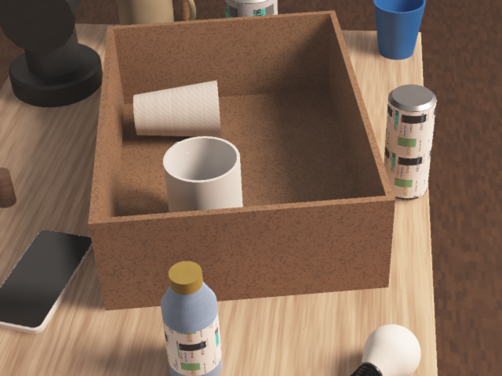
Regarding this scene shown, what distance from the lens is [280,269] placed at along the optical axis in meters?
0.938

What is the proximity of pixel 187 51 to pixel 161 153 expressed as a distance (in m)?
0.150

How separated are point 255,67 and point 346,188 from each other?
0.245 m

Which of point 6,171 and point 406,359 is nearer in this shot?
point 406,359

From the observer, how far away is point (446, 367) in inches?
66.03

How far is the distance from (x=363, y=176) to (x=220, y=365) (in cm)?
28.2

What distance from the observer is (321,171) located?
112.5 cm

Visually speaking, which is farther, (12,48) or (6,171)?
(12,48)

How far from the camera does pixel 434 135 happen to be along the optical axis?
2.251 meters

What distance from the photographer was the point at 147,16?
4.365ft

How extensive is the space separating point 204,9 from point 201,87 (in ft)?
5.669

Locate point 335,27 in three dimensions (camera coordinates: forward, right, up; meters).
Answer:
(1.169, 0.108, 0.206)

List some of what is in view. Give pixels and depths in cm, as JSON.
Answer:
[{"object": "phone", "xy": [41, 280], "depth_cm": 98.5}]

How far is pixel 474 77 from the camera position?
2454 mm

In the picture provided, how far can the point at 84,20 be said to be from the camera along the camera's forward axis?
9.173 feet

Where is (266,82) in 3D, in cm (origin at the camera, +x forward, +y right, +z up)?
(125.8, 2.1, 14.6)

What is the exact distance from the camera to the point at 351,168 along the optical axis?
1.118m
